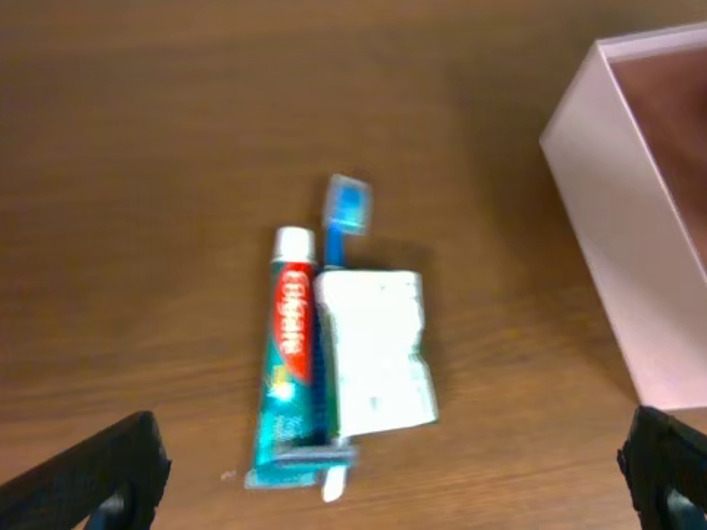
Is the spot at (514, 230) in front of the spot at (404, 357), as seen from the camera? nope
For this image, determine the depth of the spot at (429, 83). The spot at (429, 83) has a depth from the camera of 352 millimetres.
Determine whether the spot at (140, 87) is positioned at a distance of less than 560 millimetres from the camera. yep
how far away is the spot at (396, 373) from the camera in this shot Relative to the camera, the spot at (396, 373) sits at a depth of 246 millimetres.
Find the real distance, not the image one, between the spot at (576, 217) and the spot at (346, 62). The 3D distance between the spot at (576, 217) and the spot at (346, 62) comes to 203 millimetres.
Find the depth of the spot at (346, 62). The distance from the camera to the spot at (346, 62) is 362 millimetres.
